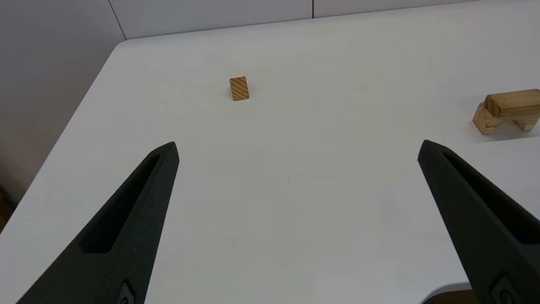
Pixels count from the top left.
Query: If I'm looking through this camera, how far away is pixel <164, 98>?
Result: 51.5 cm
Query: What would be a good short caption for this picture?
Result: Gripper above scattered wooden blocks
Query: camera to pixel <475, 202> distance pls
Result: 8.8 cm
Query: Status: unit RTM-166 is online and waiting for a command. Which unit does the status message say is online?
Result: RTM-166
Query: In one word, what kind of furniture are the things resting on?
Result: Table
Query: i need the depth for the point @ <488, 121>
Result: 37.7 cm
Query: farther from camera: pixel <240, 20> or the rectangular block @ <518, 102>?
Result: Pixel <240, 20>
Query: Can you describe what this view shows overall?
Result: Two dark gripper fingers reach in over a mostly empty white surface. A small wooden piece sits toward the far side, and some wooden blocks, one resting on top, are near the right edge. Something brown and rounded is partly visible at the bottom right.
